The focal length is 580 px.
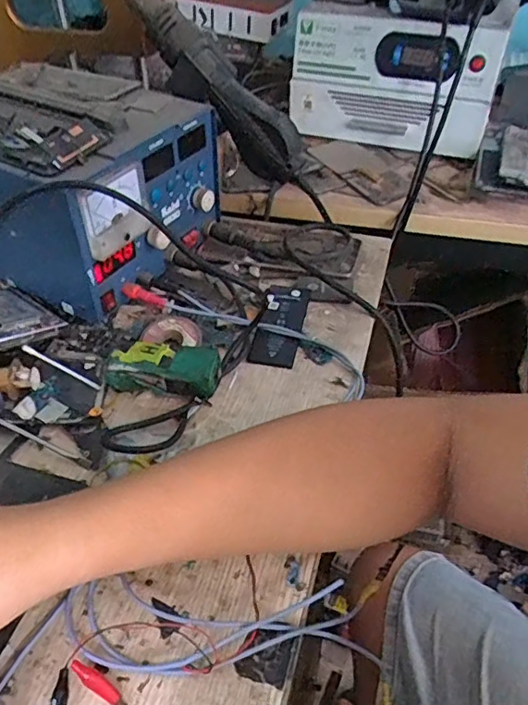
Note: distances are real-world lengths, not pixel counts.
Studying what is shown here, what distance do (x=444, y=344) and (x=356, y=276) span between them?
20.72 inches

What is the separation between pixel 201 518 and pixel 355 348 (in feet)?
0.77

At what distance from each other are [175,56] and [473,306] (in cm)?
64.2

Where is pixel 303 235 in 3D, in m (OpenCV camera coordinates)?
(0.041, -0.121, 0.608)

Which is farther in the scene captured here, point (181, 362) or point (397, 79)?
point (397, 79)

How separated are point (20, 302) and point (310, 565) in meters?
0.34

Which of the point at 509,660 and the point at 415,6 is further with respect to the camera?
the point at 415,6

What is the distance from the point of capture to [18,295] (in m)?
0.52

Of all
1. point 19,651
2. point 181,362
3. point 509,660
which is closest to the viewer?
point 19,651

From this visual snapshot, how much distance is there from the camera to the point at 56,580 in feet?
0.90

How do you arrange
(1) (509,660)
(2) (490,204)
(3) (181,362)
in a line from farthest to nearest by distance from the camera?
(2) (490,204)
(1) (509,660)
(3) (181,362)

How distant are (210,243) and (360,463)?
0.33 meters

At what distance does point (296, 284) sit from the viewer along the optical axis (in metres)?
0.55

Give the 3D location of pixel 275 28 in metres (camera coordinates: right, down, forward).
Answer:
(0.016, -0.488, 0.898)

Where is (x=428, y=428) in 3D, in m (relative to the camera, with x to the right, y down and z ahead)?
(0.100, 0.046, 0.349)

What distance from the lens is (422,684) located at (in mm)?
533

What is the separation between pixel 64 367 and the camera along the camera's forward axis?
17.80 inches

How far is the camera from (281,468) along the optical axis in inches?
12.82

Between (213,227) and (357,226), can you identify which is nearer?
(213,227)

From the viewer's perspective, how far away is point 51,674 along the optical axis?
30.8cm

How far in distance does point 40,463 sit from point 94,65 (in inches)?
20.31

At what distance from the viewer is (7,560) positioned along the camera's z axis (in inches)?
10.46

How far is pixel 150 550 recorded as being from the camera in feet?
0.98
